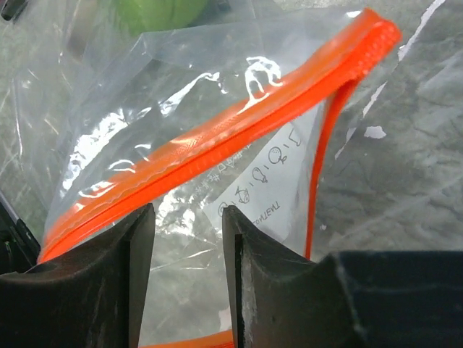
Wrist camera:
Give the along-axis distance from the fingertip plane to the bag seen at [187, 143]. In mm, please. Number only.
19

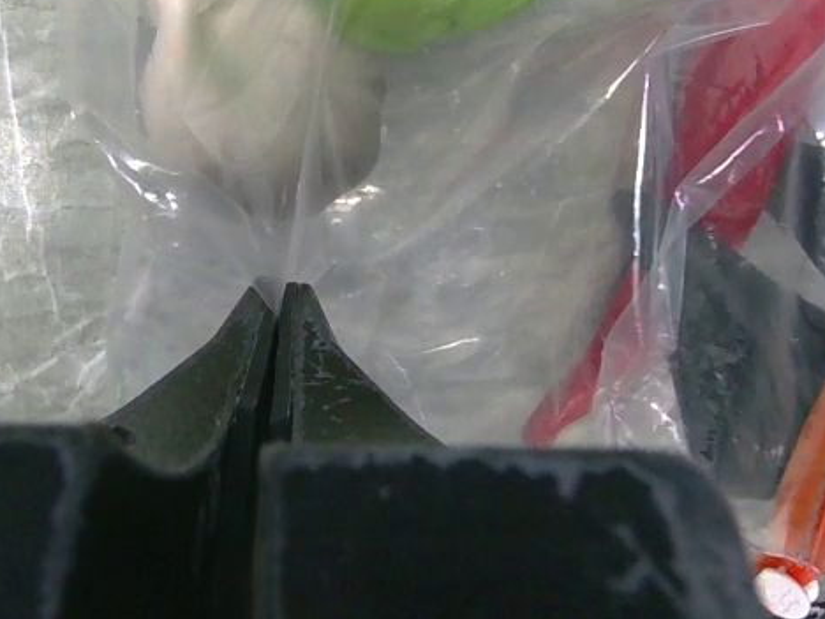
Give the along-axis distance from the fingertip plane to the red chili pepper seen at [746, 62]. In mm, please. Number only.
77

